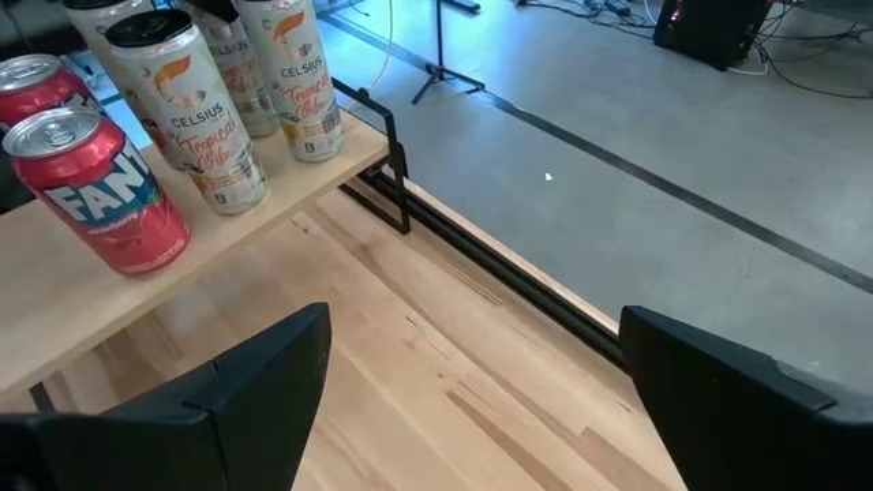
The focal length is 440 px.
The lateral shift required before the jaws line up with the red can at (41,86) is 31.0 centimeters to the left.
With respect to the gripper tips, the lateral displacement of the white can at (158,45) is 19.6 centimeters to the left.
Measured in the wrist cam image, the red can at (41,86)'s vertical distance from the end effector's aim line is 5.2 centimeters up.
In the pointing direction, the distance still to close between the jaws and the white can at (158,45) is 21.2 centimeters.
In the end effector frame, the vertical misalignment between the approach axis and the white can at (158,45) is 7.7 centimeters up.
